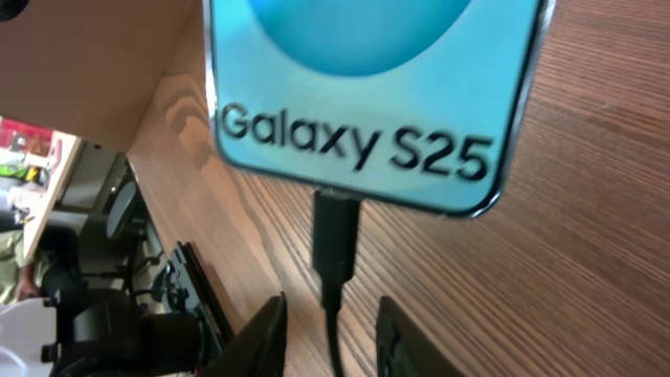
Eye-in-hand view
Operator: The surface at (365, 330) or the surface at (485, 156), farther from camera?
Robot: the surface at (365, 330)
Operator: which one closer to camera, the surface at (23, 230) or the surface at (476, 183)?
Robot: the surface at (476, 183)
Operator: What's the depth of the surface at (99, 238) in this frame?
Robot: approx. 2087 millimeters
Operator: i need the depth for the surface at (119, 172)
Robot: approx. 1949 millimeters
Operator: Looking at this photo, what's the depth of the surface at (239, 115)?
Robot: approx. 82 millimeters
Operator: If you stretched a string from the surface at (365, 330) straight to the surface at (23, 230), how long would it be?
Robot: approx. 2222 millimeters
